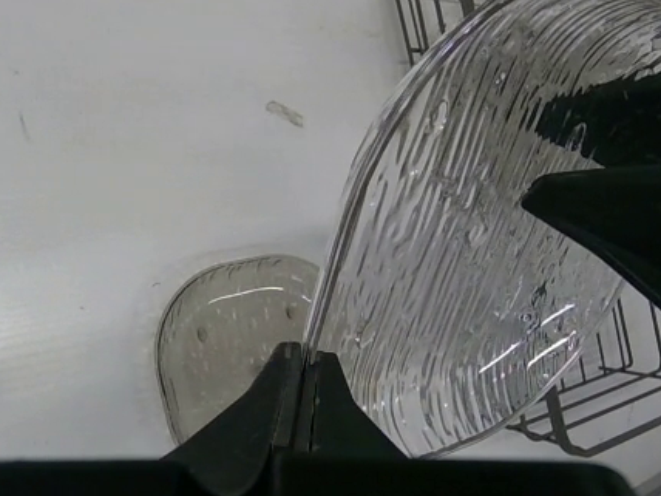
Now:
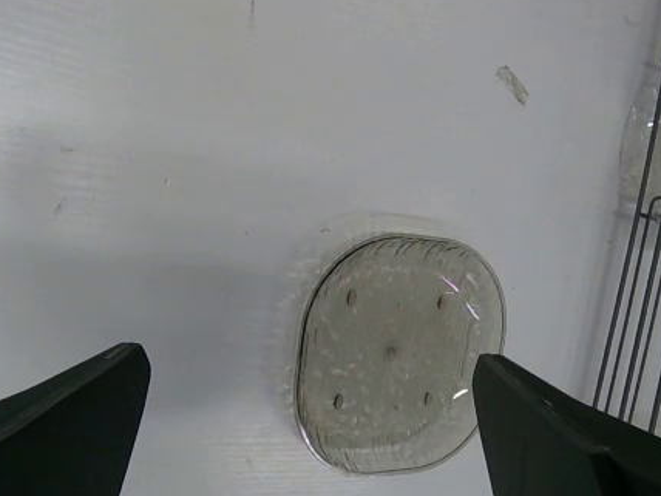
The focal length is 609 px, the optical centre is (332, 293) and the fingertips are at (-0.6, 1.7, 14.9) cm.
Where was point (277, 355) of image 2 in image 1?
[150, 406]
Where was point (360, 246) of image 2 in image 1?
[186, 286]
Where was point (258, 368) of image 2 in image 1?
[138, 422]
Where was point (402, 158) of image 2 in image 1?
[202, 201]
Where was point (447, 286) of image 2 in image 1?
[289, 296]
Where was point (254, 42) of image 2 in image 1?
[33, 150]
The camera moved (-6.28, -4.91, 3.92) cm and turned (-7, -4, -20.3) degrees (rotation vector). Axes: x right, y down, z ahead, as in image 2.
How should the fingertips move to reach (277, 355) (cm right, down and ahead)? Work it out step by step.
Same point in image 1: (150, 406)
Lens distortion: small
Corrected for the turn = (150, 406) rotated by (7, 4, 20.3) degrees = (182, 270)
Shift in x = 182 - 277 = -95 px
Pixels from centre = 182 - 332 = -150 px
Depth = (focal length * move right - pixels from centre * move ahead) / shift = (609 * (-6.28) - (-150) * 3.92) / (-95) = (-3824.52 - (-588)) / (-95) = -3236.52 / (-95) = 34.1 cm
Right of the camera = (x - centre x) * depth / focal length = (277 - 332) * 34.1 / 609 = -3.1 cm
Down from the camera = (y - centre y) * depth / focal length = (355 - 293) * 34.1 / 609 = 3.5 cm
Offset = (right, down, depth) - fingertips = (-3.1, 3.5, 34.1) - (-0.6, 1.7, 14.9) = (-2.5, 1.8, 19.2) cm
Is that point where the fingertips would close? no
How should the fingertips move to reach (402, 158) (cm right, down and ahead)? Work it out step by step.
Same point in image 1: (202, 201)
Lens distortion: small
Corrected for the turn = (202, 201) rotated by (7, 4, 20.3) degrees = (296, 93)
Shift in x = 296 - 402 = -106 px
Pixels from centre = 296 - 332 = -36 px
Depth = (focal length * move right - pixels from centre * move ahead) / shift = (609 * (-6.28) - (-36) * 3.92) / (-106) = (-3824.52 - (-141.12)) / (-106) = -3683.4 / (-106) = 34.7 cm
Right of the camera = (x - centre x) * depth / focal length = (402 - 332) * 34.7 / 609 = 4.0 cm
Down from the camera = (y - centre y) * depth / focal length = (158 - 293) * 34.7 / 609 = -7.7 cm
Offset = (right, down, depth) - fingertips = (4.0, -7.7, 34.7) - (-0.6, 1.7, 14.9) = (4.6, -9.4, 19.8) cm
Is that point where the fingertips would close? no
